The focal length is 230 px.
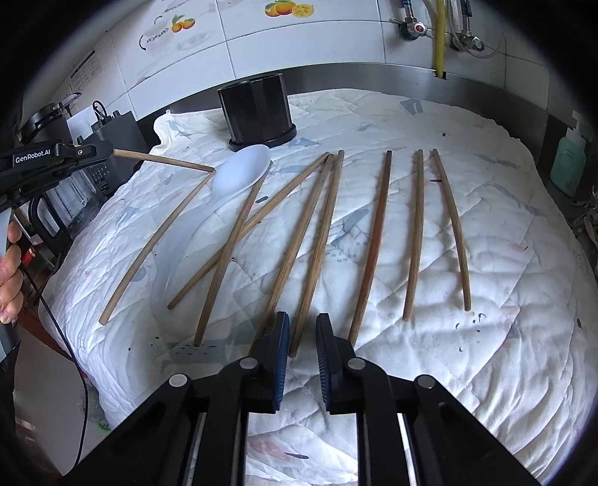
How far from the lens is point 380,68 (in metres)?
0.324

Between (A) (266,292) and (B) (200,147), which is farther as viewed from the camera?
(B) (200,147)

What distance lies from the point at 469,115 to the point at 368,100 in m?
0.229

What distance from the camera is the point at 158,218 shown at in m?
0.241

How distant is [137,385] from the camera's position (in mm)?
112

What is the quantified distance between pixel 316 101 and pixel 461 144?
0.974 feet

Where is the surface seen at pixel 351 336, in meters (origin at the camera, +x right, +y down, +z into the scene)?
(0.028, 0.042, 0.117)

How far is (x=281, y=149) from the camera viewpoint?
0.999 feet

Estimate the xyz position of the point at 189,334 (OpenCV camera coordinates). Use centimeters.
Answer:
(-7.4, 5.1, 13.4)

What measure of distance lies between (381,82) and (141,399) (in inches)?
23.09

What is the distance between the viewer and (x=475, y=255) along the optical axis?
134 millimetres

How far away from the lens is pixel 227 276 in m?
0.162

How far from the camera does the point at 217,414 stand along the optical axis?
0.047 meters

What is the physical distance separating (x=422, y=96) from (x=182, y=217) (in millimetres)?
507

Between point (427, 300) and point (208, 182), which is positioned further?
point (208, 182)

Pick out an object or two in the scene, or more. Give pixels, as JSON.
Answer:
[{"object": "green soap bottle", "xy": [567, 164]}]

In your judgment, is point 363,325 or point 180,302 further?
point 180,302

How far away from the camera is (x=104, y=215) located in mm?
296
